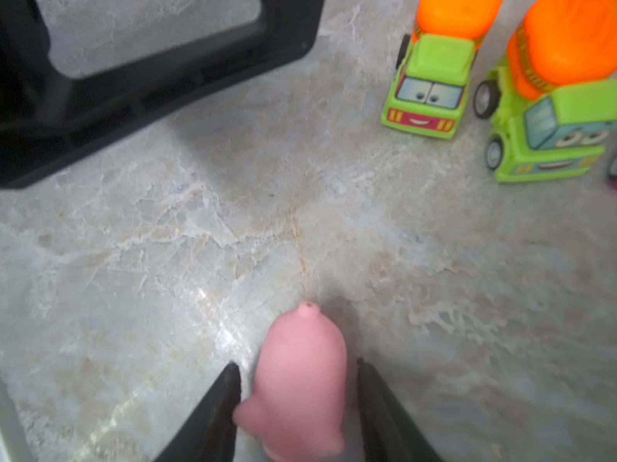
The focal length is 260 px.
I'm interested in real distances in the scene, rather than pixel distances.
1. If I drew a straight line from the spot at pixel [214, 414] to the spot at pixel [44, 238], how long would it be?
~0.142m
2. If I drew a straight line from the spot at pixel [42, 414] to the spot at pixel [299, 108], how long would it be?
~0.181m
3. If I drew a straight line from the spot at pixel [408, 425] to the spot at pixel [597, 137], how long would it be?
~0.099m
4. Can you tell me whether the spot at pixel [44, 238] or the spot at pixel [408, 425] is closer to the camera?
the spot at pixel [408, 425]
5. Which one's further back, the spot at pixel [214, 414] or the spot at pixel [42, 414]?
the spot at pixel [42, 414]
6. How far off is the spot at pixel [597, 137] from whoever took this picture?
~0.084m
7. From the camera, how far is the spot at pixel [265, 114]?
~0.130m
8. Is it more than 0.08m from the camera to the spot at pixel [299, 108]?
yes
